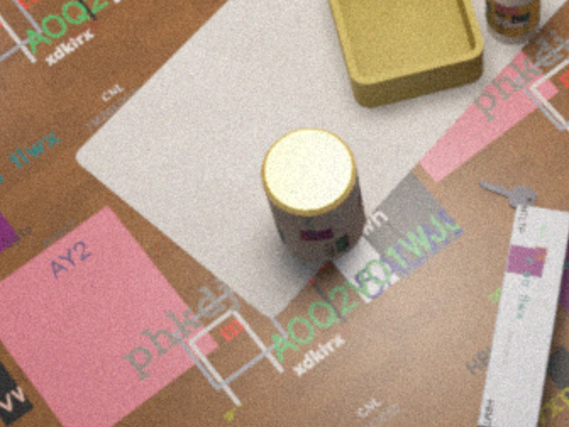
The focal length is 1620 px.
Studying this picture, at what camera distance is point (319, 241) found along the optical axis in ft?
4.228

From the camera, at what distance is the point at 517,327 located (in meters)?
1.259

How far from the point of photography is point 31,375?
1329 mm

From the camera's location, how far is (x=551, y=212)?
1.292 metres

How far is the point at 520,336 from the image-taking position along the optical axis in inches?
49.46

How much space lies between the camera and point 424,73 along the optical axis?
52.97 inches

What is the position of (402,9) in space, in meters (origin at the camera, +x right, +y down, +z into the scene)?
(0.103, -0.179, 1.413)

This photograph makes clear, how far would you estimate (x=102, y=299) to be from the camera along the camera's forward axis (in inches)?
53.02

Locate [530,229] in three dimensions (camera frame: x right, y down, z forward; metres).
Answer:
(0.198, 0.013, 1.289)

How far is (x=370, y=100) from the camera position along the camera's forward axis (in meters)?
1.371

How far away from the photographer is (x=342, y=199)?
4.066ft
